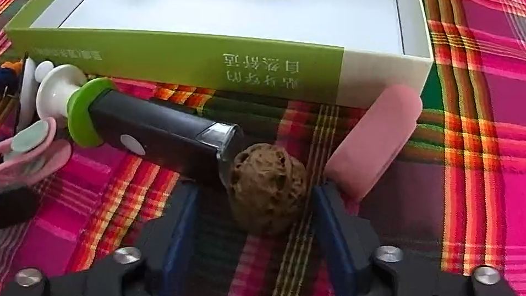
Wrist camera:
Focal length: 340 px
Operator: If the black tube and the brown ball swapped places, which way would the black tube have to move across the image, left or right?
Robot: right
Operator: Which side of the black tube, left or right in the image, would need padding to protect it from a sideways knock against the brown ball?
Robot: right
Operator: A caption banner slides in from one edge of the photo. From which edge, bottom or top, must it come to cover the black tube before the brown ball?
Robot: top
